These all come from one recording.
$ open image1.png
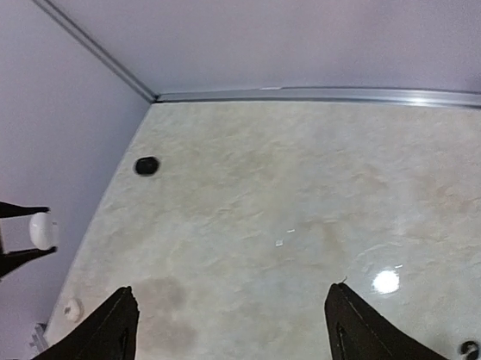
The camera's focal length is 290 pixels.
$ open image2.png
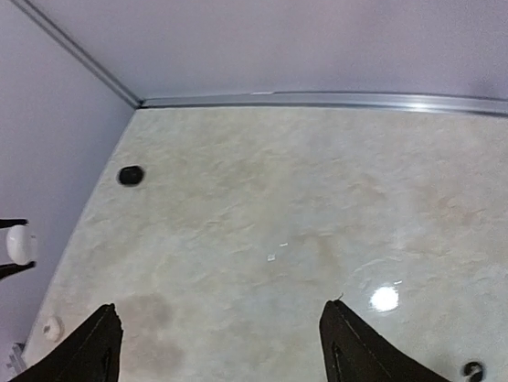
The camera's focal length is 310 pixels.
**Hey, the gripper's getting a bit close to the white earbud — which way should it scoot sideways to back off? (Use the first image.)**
right

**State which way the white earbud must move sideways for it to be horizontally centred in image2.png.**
right

